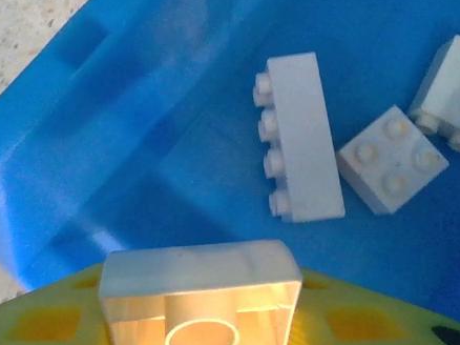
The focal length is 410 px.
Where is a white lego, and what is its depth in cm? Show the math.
Pixel: (199, 296)
Opposite edges: (102, 310), (294, 310)
Size in the image = 294 - 102 = 192 px
Physical size ≈ 3.2 cm
Depth = focal length · physical size / size in the image = 410 · 3.2 / 192 = 6.8 cm
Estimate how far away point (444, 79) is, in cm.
17.5
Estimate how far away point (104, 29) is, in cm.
8.9
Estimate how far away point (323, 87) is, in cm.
19.3
